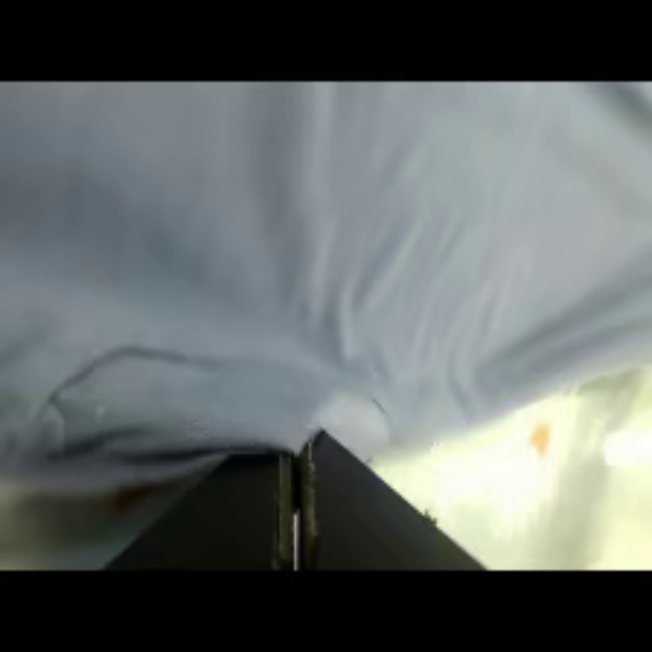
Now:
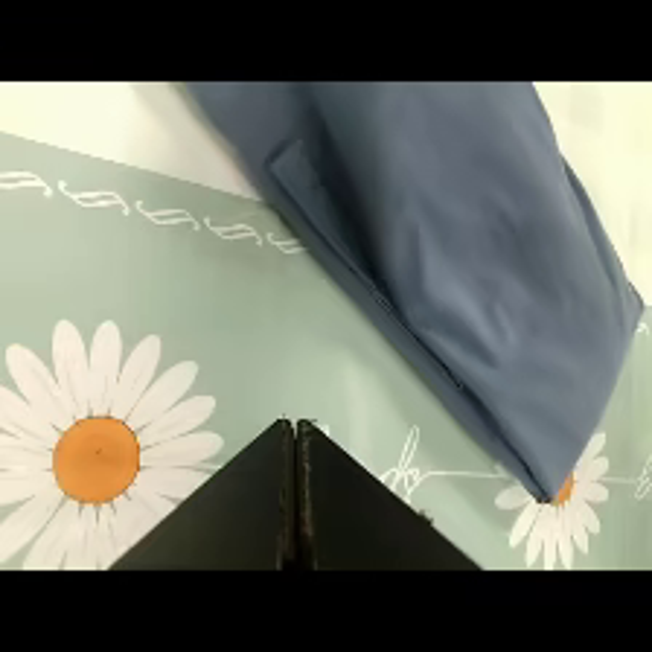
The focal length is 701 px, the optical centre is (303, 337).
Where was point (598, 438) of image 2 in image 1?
[572, 411]
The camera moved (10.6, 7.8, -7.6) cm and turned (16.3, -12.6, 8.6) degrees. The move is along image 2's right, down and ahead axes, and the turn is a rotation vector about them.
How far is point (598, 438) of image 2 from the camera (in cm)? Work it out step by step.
In image 1: (572, 411)
Lens distortion: small
Corrected for the turn = (572, 411) rotated by (-16.3, 12.6, -8.6) degrees = (824, 584)
Shift in x = 824 - 598 = 226 px
Pixels from centre = 824 - 303 = 521 px
Depth = (focal length × move right - pixels from centre × move ahead) / shift = (701 × 10.6 - 521 × (-7.6)) / 226 = (7430.6 - (-3959.6)) / 226 = 11390.2 / 226 = 50.4 cm
